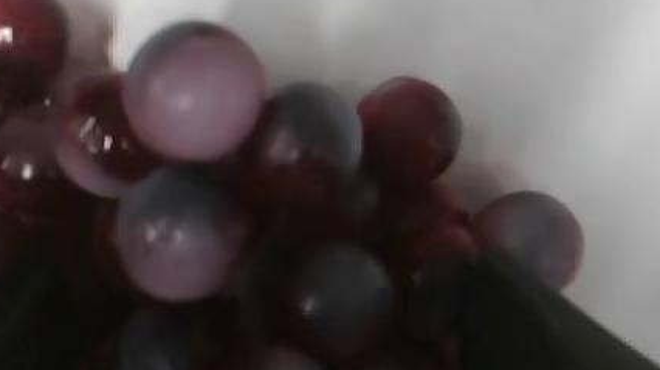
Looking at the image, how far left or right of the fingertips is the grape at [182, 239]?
Something like 12 mm to the left.

